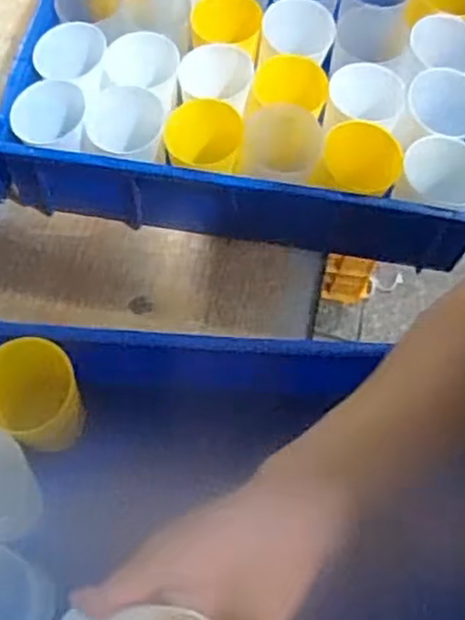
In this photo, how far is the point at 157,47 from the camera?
23.51 inches

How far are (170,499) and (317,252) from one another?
0.784 ft

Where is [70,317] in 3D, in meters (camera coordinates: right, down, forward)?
(-0.138, 0.006, 0.615)

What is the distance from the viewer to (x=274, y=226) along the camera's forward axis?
0.60 m

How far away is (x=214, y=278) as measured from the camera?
0.63 meters

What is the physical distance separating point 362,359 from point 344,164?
170 millimetres

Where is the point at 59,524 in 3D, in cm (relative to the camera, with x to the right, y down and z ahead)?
(-12.0, 14.7, 51.6)

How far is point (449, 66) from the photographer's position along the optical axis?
1.942ft

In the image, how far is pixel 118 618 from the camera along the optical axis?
395mm

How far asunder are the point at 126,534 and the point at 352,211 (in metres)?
0.29

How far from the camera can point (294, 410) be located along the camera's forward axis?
52.7 cm

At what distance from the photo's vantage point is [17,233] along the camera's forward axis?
63.9 centimetres

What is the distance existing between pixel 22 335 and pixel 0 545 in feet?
0.46

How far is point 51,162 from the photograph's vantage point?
562 millimetres

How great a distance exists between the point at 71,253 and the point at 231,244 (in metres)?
0.14

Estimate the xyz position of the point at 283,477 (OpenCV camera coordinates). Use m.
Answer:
(0.025, 0.084, 0.387)

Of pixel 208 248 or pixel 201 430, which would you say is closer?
pixel 201 430

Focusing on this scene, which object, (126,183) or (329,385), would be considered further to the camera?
(126,183)

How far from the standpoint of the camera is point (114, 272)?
63.3cm

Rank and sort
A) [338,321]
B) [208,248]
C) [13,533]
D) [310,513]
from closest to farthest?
[310,513] → [13,533] → [208,248] → [338,321]

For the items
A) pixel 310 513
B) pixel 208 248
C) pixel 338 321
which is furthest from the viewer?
pixel 338 321

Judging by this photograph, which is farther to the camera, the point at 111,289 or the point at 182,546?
the point at 111,289

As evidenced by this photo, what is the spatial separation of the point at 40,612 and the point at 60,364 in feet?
0.53
